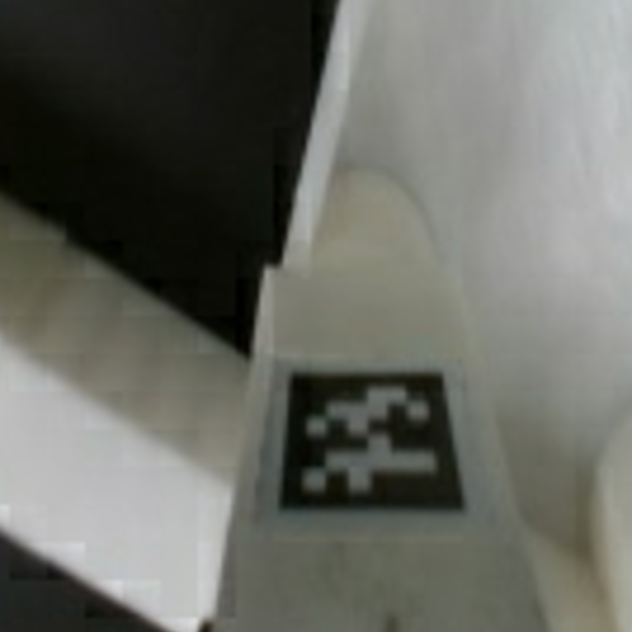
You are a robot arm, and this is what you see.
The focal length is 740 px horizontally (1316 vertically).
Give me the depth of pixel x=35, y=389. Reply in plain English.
0.131 m from the camera.
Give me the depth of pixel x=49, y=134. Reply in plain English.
0.153 m from the camera.
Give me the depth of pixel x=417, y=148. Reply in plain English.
0.148 m from the camera.
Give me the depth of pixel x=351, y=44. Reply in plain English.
0.129 m from the camera.
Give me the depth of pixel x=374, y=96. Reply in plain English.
0.147 m from the camera.
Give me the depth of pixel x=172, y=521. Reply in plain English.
0.136 m from the camera.
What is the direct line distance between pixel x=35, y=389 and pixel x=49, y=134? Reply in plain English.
About 0.036 m, straight-line.
